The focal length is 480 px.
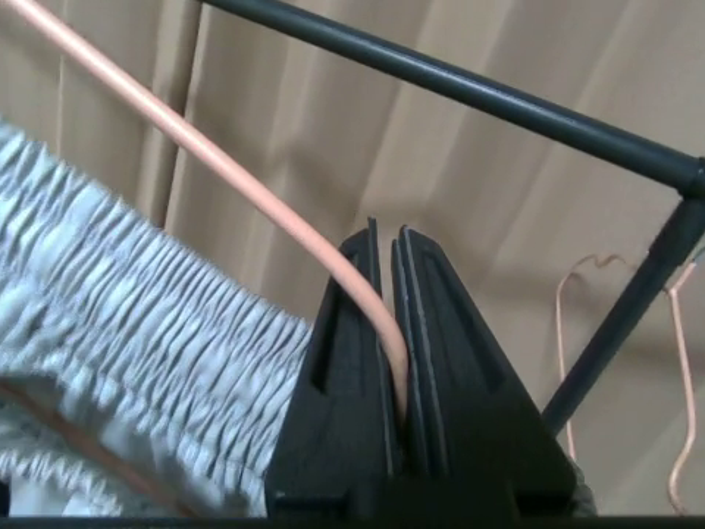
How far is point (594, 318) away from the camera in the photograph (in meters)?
0.575

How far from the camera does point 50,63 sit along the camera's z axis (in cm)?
63.5

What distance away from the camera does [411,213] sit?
1.926ft

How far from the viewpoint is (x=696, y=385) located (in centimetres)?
58.0

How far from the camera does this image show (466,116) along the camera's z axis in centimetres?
51.8

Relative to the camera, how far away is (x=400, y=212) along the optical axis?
0.593 meters

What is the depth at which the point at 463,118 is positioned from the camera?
1.703 ft
